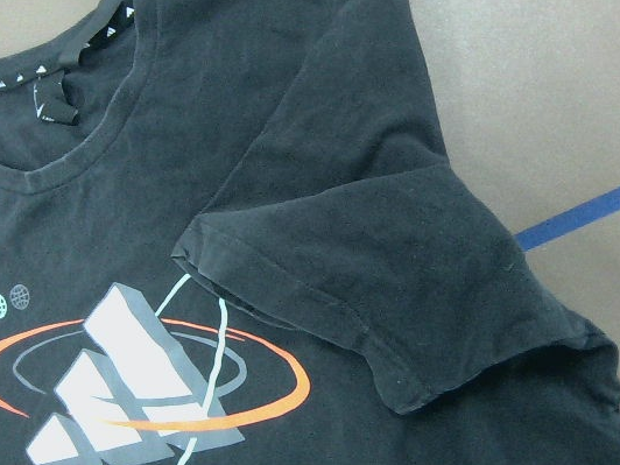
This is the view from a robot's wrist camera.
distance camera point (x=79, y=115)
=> around 36.4 centimeters
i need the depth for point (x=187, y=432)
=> around 32.7 centimeters
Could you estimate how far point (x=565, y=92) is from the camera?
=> around 26.6 centimeters
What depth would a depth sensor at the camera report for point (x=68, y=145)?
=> around 36.3 centimeters
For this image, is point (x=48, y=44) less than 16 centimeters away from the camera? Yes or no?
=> no
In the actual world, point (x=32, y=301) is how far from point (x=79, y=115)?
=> around 13.1 centimeters
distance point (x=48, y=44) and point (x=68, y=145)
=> around 7.4 centimeters
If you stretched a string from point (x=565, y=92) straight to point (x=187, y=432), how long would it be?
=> around 28.4 centimeters
